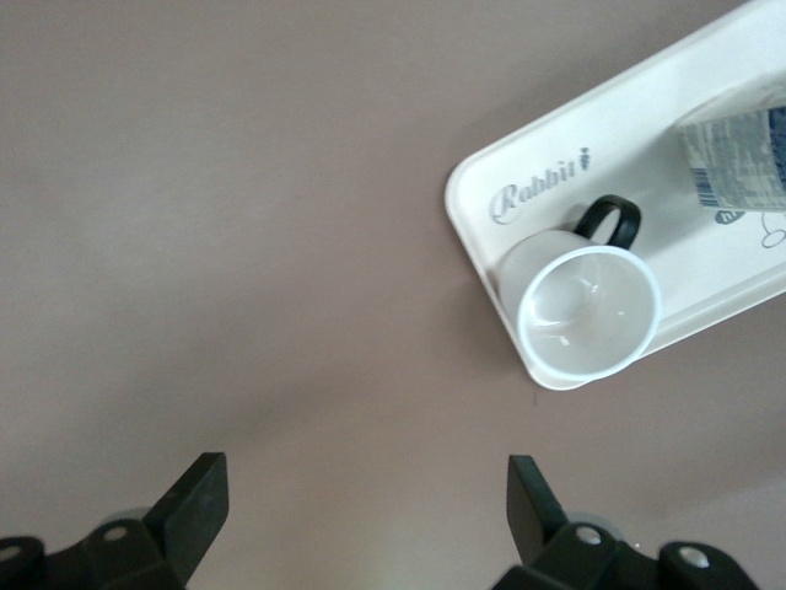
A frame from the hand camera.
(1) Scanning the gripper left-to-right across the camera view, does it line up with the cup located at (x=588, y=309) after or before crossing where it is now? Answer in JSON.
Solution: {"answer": "after"}
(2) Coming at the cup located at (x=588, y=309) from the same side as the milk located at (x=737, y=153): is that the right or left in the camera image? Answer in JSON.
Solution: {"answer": "right"}
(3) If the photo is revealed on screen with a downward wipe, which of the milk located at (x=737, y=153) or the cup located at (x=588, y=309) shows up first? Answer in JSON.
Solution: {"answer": "the milk"}
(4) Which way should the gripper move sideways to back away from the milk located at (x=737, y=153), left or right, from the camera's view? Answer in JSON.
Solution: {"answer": "left"}
